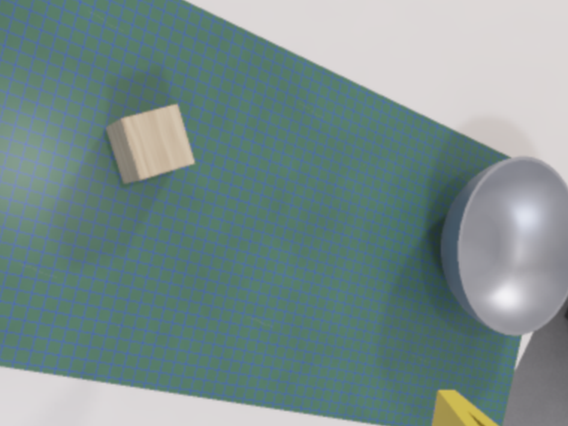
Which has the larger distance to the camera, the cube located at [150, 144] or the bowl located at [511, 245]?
The bowl

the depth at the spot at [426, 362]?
19.3 inches

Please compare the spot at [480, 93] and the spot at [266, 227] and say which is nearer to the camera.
The spot at [266, 227]

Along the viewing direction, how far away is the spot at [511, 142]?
21.4 inches

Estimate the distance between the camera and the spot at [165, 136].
13.1 inches

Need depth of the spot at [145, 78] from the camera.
14.3 inches

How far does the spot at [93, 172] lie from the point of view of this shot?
13.6 inches

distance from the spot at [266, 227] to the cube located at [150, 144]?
4.6 inches

